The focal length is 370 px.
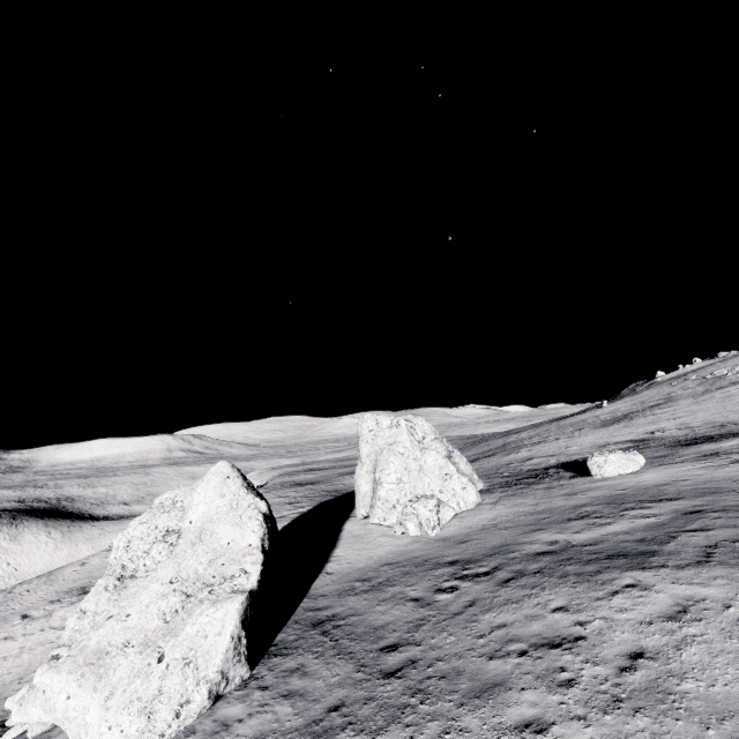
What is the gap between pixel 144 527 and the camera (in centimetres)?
1281

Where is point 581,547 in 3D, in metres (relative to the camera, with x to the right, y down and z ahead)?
(6.51, 5.48, 11.36)

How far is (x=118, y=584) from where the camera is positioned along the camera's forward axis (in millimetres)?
11461

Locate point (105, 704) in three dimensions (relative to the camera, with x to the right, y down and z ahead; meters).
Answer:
(-5.92, 7.52, 8.29)

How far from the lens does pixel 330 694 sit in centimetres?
814

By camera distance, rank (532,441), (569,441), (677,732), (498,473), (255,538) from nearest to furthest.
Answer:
1. (677,732)
2. (255,538)
3. (498,473)
4. (569,441)
5. (532,441)

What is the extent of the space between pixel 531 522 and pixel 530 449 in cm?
2292

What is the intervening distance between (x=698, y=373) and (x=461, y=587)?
204 ft

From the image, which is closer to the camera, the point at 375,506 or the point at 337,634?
the point at 337,634

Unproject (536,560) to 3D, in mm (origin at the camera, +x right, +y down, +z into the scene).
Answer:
(5073, 5810, 11234)

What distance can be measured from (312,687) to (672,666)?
7.24m

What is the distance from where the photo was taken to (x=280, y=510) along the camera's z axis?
33.9 m

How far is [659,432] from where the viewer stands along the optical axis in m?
28.7

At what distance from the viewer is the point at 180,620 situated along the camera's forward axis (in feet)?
32.7

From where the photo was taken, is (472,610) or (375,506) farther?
(375,506)

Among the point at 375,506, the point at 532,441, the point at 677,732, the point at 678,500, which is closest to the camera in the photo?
the point at 677,732

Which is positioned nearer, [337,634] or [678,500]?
[337,634]

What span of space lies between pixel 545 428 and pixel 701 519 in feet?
135

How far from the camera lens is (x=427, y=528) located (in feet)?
55.2

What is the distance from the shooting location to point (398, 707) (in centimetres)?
714

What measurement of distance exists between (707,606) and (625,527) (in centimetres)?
539

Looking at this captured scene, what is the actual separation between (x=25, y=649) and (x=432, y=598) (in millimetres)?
22954

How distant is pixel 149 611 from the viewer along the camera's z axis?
33.8ft
